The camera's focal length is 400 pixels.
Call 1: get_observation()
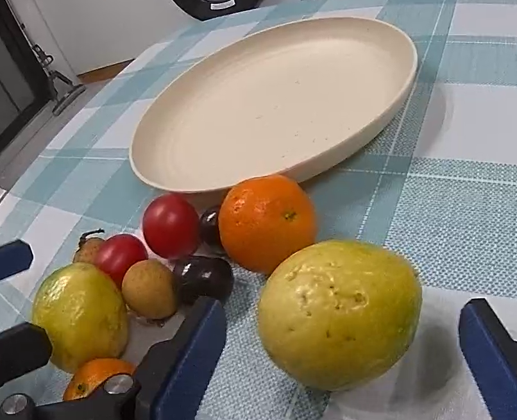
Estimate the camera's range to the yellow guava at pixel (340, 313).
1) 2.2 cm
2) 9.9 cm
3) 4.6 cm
2)
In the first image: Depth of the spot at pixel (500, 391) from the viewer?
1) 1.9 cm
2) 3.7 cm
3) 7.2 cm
3)
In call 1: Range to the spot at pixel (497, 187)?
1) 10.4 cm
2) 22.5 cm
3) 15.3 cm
3)
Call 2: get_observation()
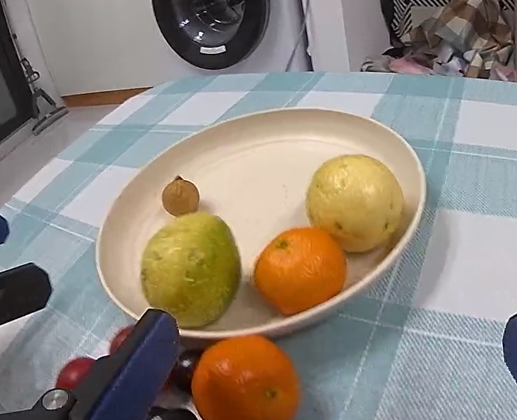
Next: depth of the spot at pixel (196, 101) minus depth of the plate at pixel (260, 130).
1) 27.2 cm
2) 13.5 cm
2)
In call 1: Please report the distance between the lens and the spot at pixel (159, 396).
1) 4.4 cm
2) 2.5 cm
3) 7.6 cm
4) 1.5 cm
3)
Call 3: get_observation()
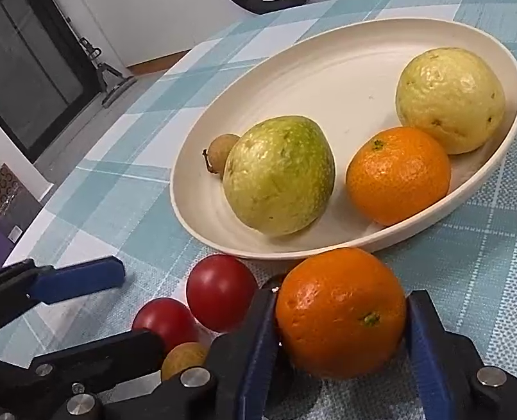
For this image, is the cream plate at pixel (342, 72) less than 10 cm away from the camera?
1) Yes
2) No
2)
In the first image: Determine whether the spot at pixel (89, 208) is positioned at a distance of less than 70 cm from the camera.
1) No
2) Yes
2)
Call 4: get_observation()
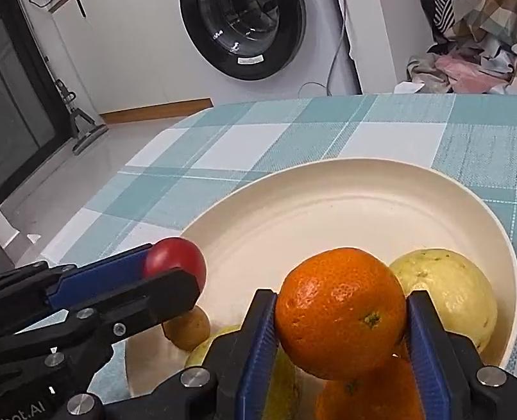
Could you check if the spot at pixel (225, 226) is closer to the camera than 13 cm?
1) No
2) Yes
1)
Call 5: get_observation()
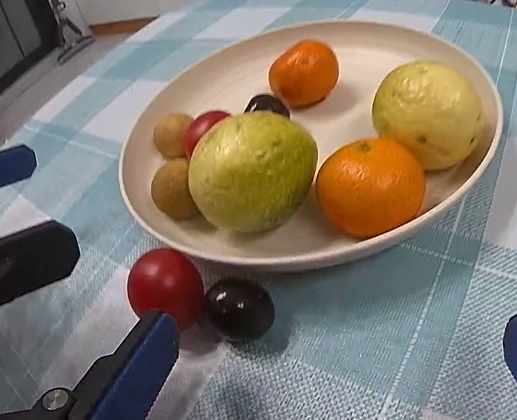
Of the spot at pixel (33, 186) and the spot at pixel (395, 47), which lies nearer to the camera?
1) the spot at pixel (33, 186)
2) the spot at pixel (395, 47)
2)
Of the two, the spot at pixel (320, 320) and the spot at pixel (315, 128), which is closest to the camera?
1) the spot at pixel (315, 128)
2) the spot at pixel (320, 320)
2)
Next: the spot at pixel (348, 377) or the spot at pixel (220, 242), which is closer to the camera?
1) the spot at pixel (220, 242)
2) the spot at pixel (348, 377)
2)
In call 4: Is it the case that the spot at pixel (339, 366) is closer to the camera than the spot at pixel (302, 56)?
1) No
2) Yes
2)
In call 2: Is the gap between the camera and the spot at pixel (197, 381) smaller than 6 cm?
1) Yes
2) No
2)
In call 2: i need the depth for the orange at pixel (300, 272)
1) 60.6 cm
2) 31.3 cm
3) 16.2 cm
3)
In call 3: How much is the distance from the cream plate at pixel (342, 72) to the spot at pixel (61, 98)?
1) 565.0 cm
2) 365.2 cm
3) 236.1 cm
3)
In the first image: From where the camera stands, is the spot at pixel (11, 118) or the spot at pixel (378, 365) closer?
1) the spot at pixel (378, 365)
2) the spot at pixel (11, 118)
1)
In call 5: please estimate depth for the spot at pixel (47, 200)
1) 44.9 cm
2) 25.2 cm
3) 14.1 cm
2)
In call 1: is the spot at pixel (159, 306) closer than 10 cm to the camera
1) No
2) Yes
1)
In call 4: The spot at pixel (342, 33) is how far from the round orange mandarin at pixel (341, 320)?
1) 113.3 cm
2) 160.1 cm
1)
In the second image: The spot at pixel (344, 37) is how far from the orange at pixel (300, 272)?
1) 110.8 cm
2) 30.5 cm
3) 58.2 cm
1)
